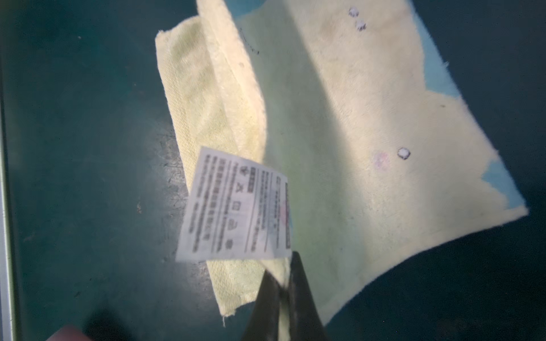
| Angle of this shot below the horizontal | 82° |
